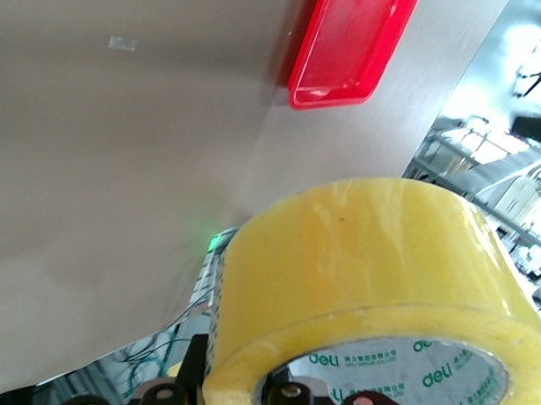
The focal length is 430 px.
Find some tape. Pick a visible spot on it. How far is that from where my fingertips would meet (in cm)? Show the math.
Where the fingertips would meet: pixel (239, 358), depth ~ 16.4 cm
Tape: pixel (377, 285), depth ~ 10.7 cm
Forward = object depth - fingertip depth = 10.7 - 16.4 = -5.7 cm
Right of the fingertips ~ 3.8 cm
Down from the fingertips ~ -4.0 cm
Distance = sqrt(forward**2 + right**2 + down**2) = sqrt((-5.7)**2 + 3.8**2 + (-4.0)**2) = 7.9 cm
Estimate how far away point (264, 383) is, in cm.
12.6
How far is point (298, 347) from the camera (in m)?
0.113
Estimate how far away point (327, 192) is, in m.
0.137
